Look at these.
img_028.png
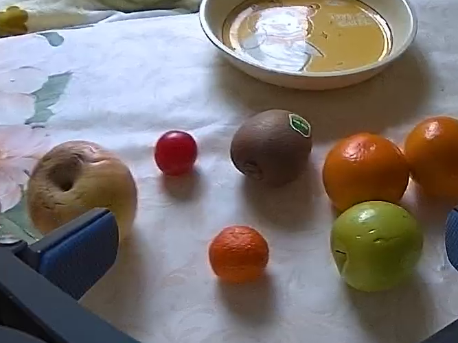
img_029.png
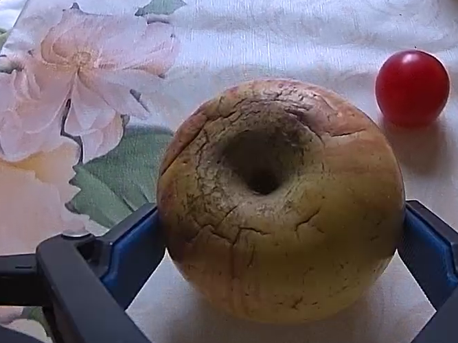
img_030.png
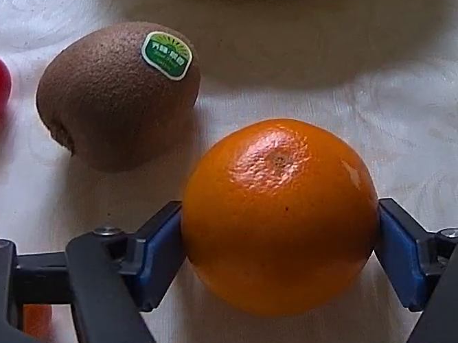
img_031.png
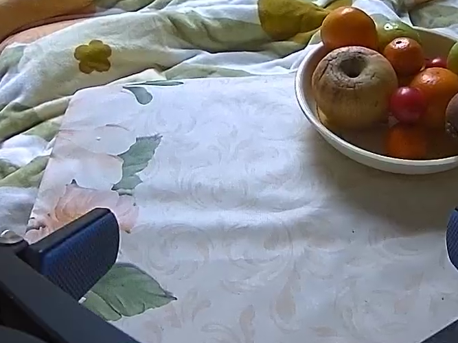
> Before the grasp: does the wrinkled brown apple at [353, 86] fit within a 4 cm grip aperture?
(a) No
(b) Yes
a
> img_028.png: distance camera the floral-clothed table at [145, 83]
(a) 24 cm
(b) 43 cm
b
